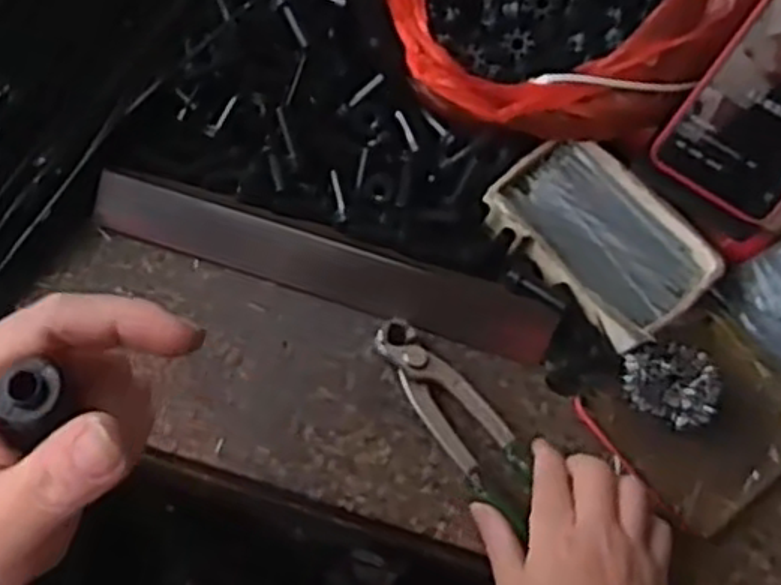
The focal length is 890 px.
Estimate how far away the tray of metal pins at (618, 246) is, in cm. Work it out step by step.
Edges: (520, 159), (682, 314)
Physical span ≈ 13.8 cm
Span in pixels = √((682 − 520)² + (314 − 159)²) = 224 px
Depth = focal length × physical span ÷ span in pixels = 890 × 13.8 ÷ 224 = 54.8 cm
